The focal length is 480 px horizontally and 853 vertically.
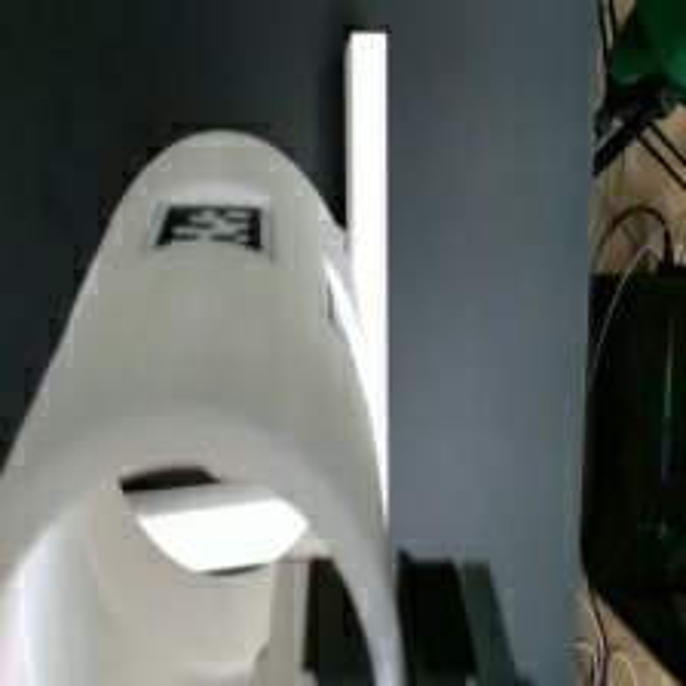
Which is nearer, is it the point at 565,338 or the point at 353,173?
the point at 353,173

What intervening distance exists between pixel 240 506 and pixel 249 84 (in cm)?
14.4

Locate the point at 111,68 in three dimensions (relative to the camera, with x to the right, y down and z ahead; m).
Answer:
(-0.139, -0.089, 0.287)

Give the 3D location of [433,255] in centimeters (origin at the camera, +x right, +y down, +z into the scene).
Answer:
(5.7, -3.1, 32.1)

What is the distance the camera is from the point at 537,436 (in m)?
0.339

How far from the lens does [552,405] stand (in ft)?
1.114

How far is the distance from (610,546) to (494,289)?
1054 millimetres

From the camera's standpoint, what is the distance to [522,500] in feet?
1.114

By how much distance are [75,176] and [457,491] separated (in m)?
0.266

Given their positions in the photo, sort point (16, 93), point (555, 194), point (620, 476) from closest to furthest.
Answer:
point (16, 93) < point (555, 194) < point (620, 476)

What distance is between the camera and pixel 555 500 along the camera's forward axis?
0.343 metres

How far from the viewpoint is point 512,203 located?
0.327 meters

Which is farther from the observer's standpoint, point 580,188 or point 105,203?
point 580,188

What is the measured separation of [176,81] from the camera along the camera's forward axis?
29.2cm

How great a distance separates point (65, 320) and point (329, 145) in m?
0.170

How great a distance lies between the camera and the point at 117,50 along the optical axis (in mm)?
287

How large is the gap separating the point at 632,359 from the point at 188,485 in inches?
42.02

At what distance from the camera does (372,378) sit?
0.287 m

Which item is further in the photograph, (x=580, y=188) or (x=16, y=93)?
(x=580, y=188)

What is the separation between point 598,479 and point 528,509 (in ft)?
3.259

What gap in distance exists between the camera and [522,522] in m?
0.340

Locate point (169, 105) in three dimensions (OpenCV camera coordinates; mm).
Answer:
(-107, -79, 292)

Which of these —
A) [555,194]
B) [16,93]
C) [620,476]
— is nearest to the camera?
[16,93]
